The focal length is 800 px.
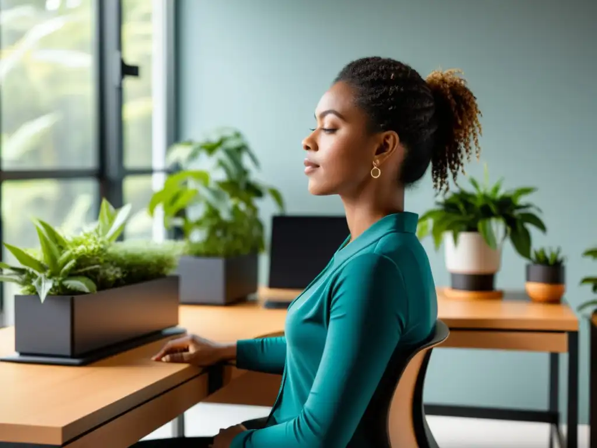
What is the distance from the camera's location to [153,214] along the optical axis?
315 centimetres

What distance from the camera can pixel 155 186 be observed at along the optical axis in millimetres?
3908

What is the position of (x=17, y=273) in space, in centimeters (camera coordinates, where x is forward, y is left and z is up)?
(184, 65, -11)

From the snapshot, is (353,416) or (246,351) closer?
(353,416)

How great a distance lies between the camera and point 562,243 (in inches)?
146

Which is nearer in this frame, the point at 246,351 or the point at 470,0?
the point at 246,351

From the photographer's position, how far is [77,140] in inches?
129

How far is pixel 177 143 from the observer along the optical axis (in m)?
3.87

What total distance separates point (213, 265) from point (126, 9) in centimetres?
137

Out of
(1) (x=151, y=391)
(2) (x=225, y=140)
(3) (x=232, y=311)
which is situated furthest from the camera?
(2) (x=225, y=140)

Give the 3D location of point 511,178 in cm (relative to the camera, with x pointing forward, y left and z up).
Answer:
(374, -99, 21)

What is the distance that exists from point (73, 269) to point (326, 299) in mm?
737

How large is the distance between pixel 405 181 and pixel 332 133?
170 millimetres

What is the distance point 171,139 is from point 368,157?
8.67 feet

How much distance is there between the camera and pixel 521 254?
9.62 ft

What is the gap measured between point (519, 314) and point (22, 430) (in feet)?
5.80

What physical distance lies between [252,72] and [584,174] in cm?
165

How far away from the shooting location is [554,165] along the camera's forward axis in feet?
12.1

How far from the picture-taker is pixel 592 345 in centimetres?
281

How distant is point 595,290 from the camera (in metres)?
2.89

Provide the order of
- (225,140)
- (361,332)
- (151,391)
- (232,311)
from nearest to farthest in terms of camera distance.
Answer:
(361,332) < (151,391) < (232,311) < (225,140)

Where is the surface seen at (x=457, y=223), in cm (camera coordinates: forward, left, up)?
(299, -60, 0)

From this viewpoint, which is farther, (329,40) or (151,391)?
(329,40)
